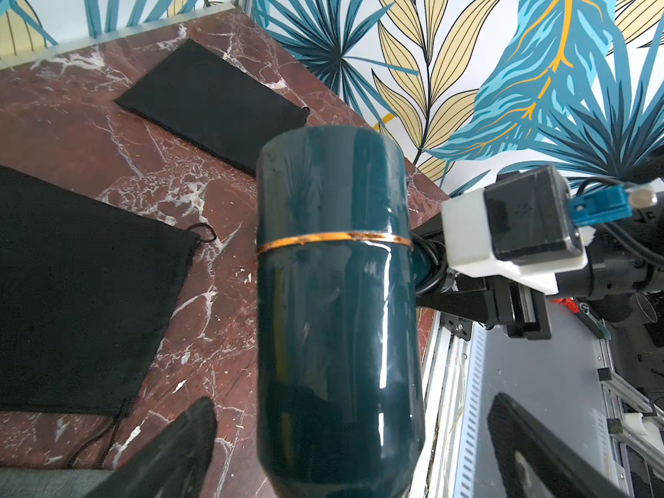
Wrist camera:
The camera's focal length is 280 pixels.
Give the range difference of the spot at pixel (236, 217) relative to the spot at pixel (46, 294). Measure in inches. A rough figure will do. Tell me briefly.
Roughly 5 inches.
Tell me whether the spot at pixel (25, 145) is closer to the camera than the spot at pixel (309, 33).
Yep.
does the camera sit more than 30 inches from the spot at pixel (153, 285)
Nope.
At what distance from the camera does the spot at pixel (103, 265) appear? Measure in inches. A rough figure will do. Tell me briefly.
It's roughly 13 inches from the lens.
